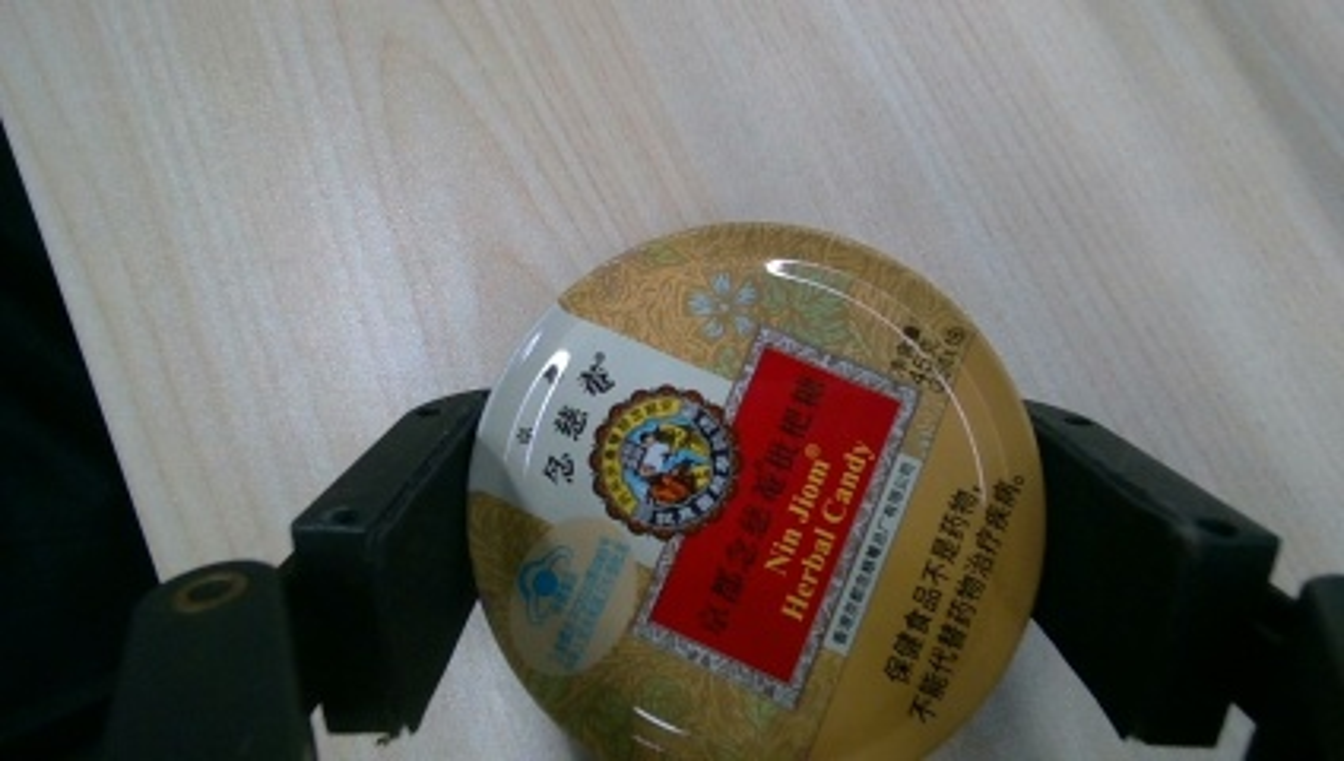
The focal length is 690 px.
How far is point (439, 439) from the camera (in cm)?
7.8
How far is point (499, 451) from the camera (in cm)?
7.3
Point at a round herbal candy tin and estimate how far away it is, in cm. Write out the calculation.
Location: (759, 499)
Edge pixels: (470, 491), (1041, 491)
Span in the image = 1041 - 470 = 571 px
Real span: about 5.9 cm
Depth = focal length * real span / span in the image = 690 * 5.9 / 571 = 7.1 cm
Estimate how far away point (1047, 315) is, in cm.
10.7
